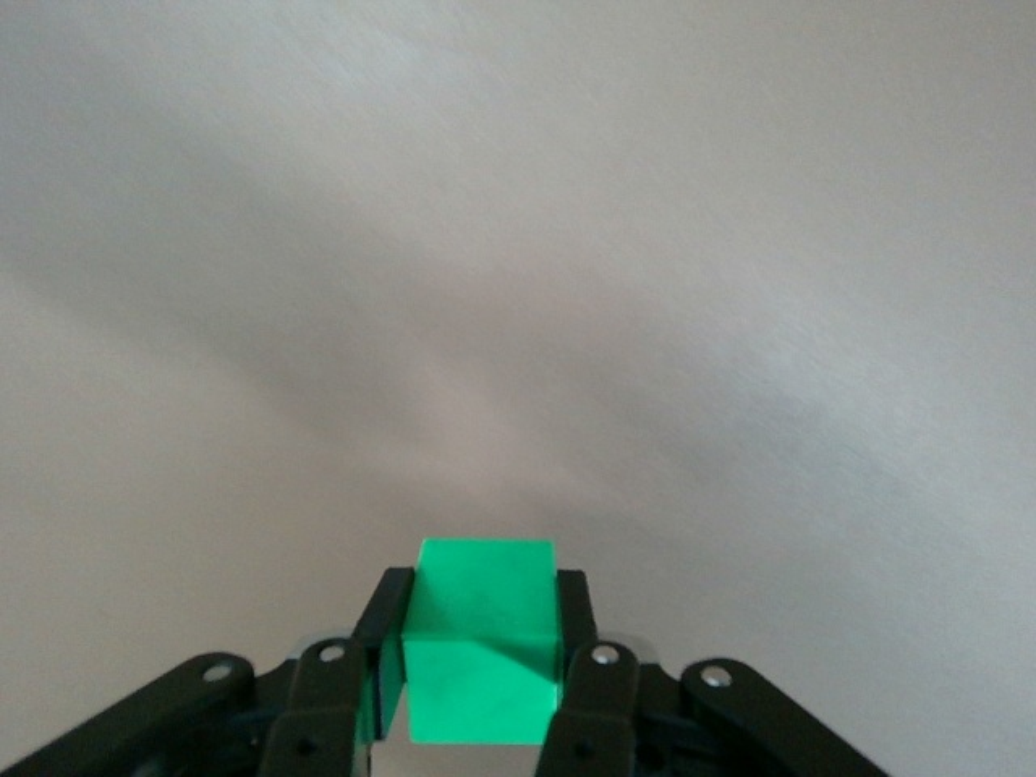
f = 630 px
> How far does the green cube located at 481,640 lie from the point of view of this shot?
I'd say 12.9 centimetres.
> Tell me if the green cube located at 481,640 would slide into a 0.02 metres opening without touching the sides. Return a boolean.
False
